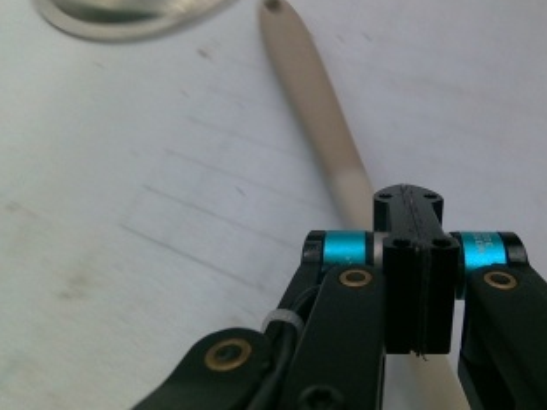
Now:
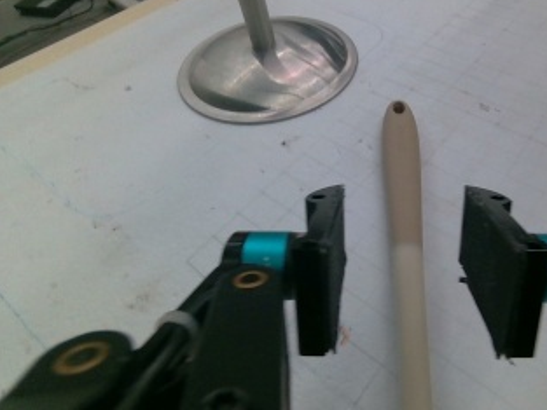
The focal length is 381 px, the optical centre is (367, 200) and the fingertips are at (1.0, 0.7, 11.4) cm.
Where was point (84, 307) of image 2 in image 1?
[2, 311]
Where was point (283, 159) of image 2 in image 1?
[209, 72]
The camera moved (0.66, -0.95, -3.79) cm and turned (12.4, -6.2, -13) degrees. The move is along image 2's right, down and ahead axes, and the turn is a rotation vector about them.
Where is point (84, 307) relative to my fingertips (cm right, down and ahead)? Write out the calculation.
Match in image 1: (2, 311)
Lens distortion: small
With the camera's turn undone = (2, 311) rotated by (-12.4, 6.2, 13) degrees = (31, 310)
Shift in x = 31 − 84 = -53 px
Pixels from centre = 31 − 367 = -336 px
Depth = (focal length × move right − pixels from centre × move ahead) ÷ shift = (381 × 0.66 − (-336) × (-3.79)) ÷ (-53) = (251.46 − 1273.44) ÷ (-53) = -1021.98 ÷ (-53) = 19.3 cm
Right of the camera ≈ -14.5 cm
Down from the camera ≈ 5.5 cm
From the fingertips = (right, down, depth) − fingertips = (-14.5, 5.5, 19.3) − (1.0, 0.7, 11.4) = (-15.5, 4.8, 7.9) cm
Between the fingers? no
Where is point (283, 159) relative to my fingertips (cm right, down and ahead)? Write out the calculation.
Match in image 1: (209, 72)
Lens distortion: small
With the camera's turn undone = (209, 72) rotated by (-12.4, 6.2, 13) degrees = (283, 136)
Shift in y = 136 − 159 = -23 px
Pixels from centre = 136 − 200 = -64 px
Depth = (focal length × move down − pixels from centre × move ahead) ÷ shift = (381 × (-0.95) − (-64) × (-3.79)) ÷ (-23) = (-361.95 − 242.56) ÷ (-23) = -604.51 ÷ (-23) = 26.3 cm
Right of the camera = (x − centre x) × depth ÷ focal length = (283 − 367) × 26.3 ÷ 381 = -5.8 cm
Down from the camera = (y − centre y) × depth ÷ focal length = (159 − 200) × 26.3 ÷ 381 = -2.8 cm
From the fingertips = (right, down, depth) − fingertips = (-5.8, -2.8, 26.3) − (1.0, 0.7, 11.4) = (-6.8, -3.5, 14.9) cm
Between the fingers? no
